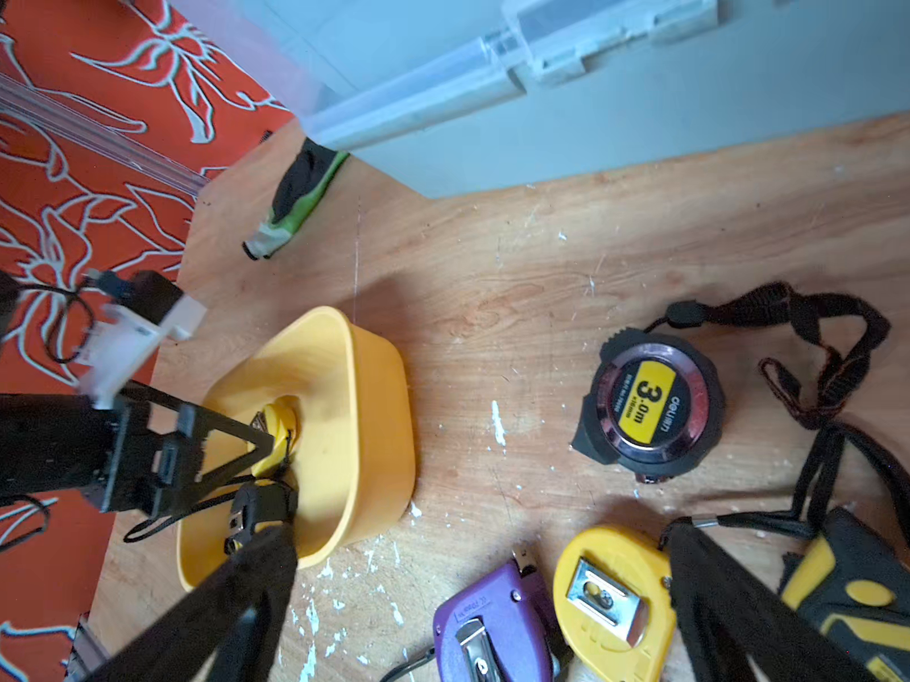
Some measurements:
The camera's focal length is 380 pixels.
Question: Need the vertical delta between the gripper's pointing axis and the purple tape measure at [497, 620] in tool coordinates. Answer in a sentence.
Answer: You need 12.1 cm down.

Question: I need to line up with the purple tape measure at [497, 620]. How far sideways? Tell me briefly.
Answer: Approximately 0.4 cm to the right.

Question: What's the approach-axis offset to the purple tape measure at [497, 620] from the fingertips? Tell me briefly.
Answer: The purple tape measure at [497, 620]: 5.1 cm.

